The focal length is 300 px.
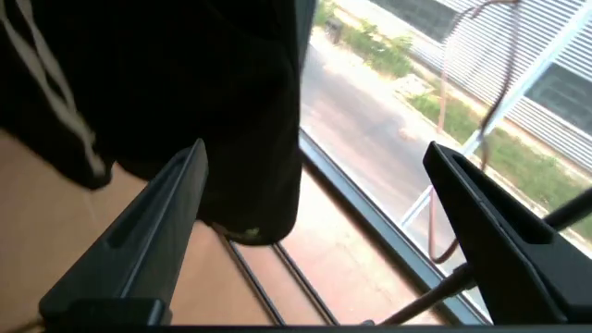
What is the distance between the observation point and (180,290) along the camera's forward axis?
105.0cm

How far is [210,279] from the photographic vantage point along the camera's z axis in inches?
42.84

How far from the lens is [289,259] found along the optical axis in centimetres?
117.3

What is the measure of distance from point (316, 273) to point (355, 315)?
20.2cm

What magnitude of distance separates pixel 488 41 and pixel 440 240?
0.768 metres

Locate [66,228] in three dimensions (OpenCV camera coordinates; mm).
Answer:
(-885, 236, 1148)

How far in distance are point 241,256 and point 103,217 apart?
58.9cm

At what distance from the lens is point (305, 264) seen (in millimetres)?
1170

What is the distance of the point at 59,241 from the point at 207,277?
58.2 cm

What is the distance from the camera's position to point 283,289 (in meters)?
1.102

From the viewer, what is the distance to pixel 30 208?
117.6 centimetres

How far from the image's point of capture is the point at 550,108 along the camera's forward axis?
805 mm

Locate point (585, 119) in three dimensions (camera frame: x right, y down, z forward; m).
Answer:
(0.760, -0.124, 0.760)

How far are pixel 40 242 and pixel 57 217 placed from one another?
0.351 feet

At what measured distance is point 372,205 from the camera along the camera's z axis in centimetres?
136.6

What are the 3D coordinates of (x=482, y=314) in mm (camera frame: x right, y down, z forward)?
(694, 540, 1073)

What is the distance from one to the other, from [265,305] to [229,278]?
0.165 metres

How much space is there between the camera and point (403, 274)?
3.909ft
